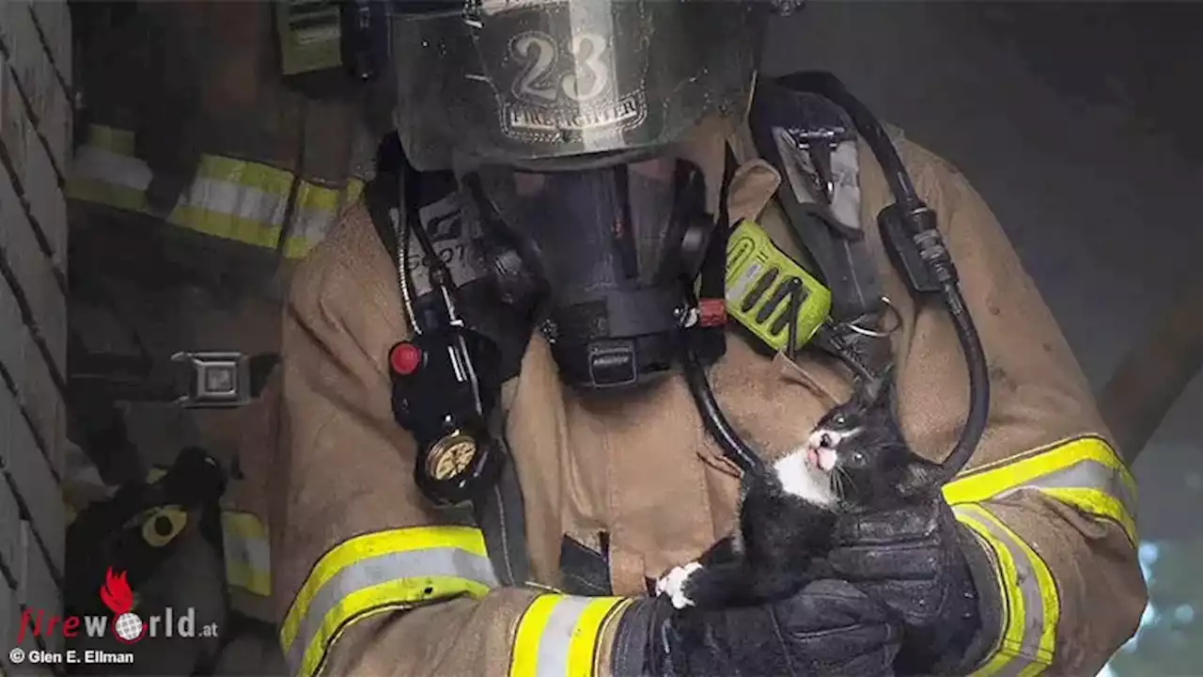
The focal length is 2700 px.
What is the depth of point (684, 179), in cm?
189.7
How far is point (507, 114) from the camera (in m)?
1.802
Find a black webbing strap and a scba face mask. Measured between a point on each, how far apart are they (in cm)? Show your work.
Black webbing strap: at (507, 488), depth ≈ 187.4 cm
Scba face mask: at (601, 260), depth ≈ 185.2 cm
Gap across the image ≈ 17.0 cm
Depth gap = 187.4 - 185.2 = 2.2 cm
Total distance = √(gap across the image² + depth gap²) = √(17.0² + 2.2²) = 17.1 cm
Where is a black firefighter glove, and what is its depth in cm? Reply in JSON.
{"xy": [923, 582], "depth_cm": 168.0}
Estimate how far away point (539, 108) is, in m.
1.788
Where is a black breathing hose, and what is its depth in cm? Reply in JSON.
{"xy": [925, 245], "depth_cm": 193.5}
